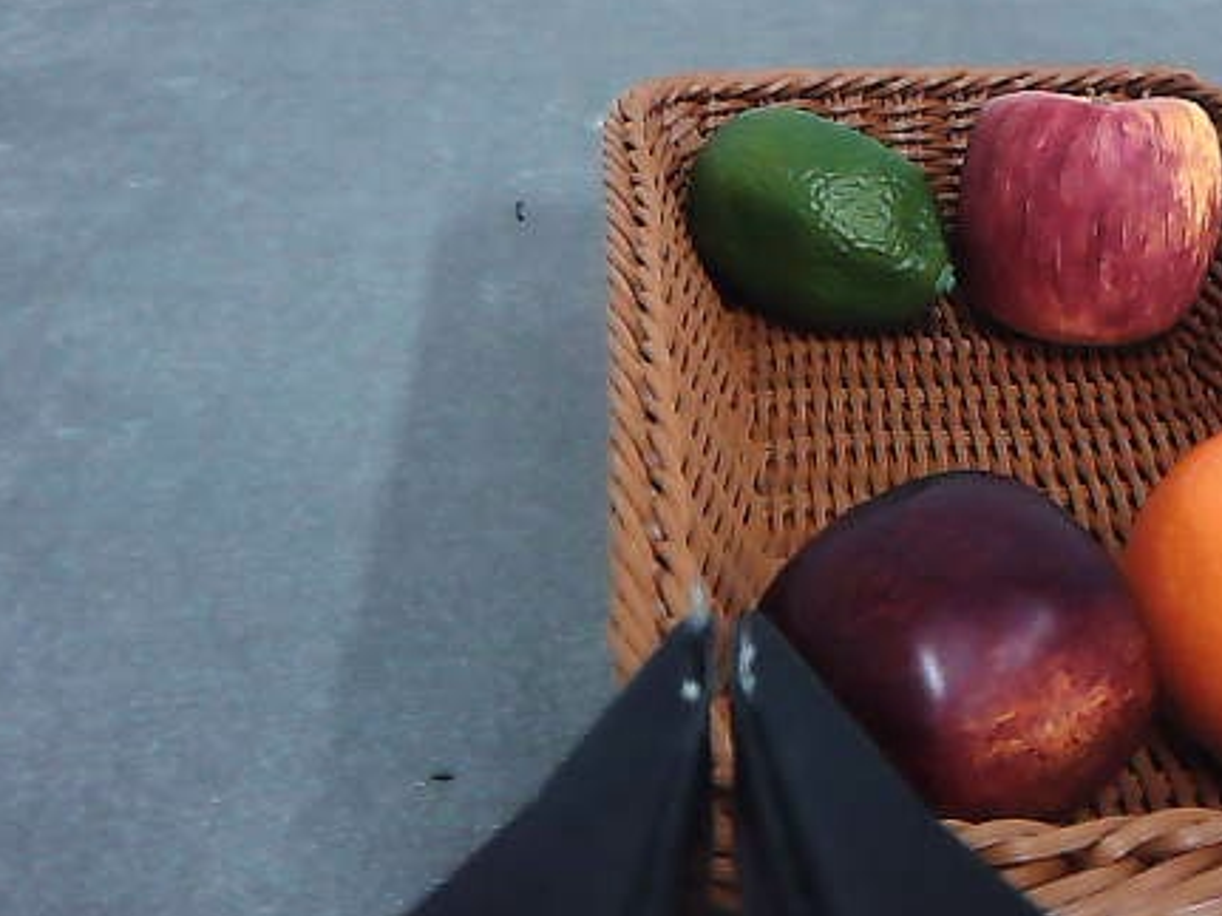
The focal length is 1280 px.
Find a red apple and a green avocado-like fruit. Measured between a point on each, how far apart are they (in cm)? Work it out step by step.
Red apple: pixel (1090, 199), depth: about 33.3 cm
Green avocado-like fruit: pixel (815, 219), depth: about 34.9 cm
Gap in the image plane: about 7.0 cm
Depth gap = 34.9 - 33.3 = 1.6 cm
Straight-line distance = sqrt(gap in the image plane^2 + depth gap^2) = sqrt(7.0^2 + 1.6^2) = 7.2 cm
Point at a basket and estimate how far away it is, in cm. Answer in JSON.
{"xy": [749, 426], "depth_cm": 33.6}
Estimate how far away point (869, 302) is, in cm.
35.5
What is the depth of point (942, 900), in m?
0.078
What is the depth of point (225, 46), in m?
0.612
